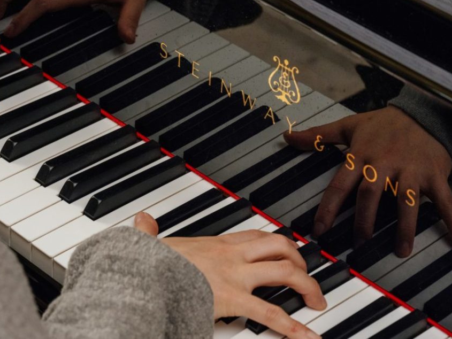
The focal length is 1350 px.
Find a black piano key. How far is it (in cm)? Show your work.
Position in the image: (297, 300)
Edges: (247, 328), (348, 266)
Apparent size = sqrt((348 - 247)^2 + (328 - 266)^2) = 119 px
Real size: about 8.3 cm
Distance = focal length * real size / apparent size = 1350 * 8.3 / 119 = 94.2 cm
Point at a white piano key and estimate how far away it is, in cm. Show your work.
Position in the image: (106, 222)
Edges: (31, 257), (198, 176)
Apparent size = sqrt((198 - 31)^2 + (257 - 176)^2) = 186 px
Real size: about 13.4 cm
Distance = focal length * real size / apparent size = 1350 * 13.4 / 186 = 97.3 cm
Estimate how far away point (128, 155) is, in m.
1.046
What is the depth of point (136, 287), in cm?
75.3
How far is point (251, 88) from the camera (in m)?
0.968
